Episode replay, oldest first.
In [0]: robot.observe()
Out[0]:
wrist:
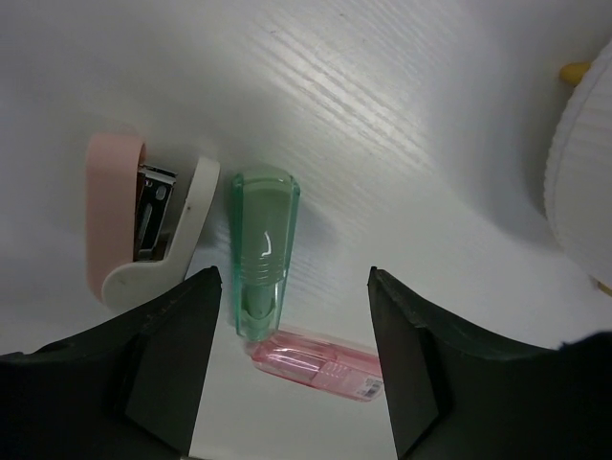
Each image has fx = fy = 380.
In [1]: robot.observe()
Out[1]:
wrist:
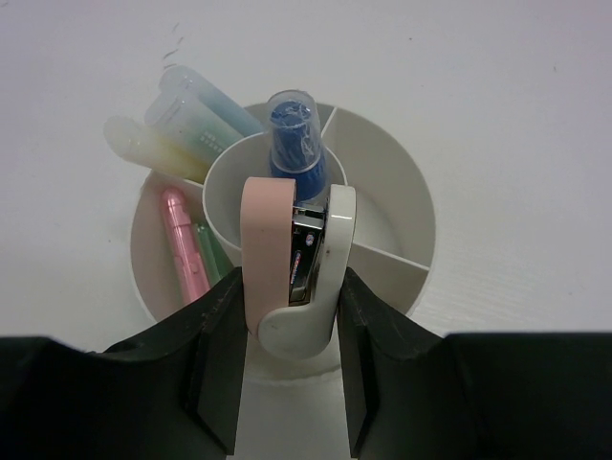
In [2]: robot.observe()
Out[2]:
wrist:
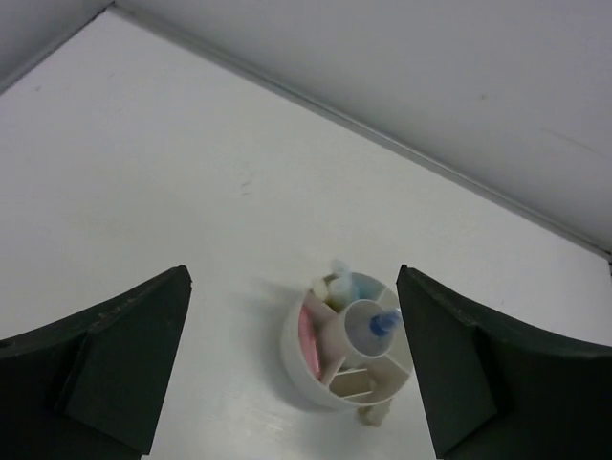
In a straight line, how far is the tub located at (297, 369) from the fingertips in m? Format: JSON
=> {"value_m": 0.283}
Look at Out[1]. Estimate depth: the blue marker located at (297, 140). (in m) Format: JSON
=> {"value_m": 0.126}
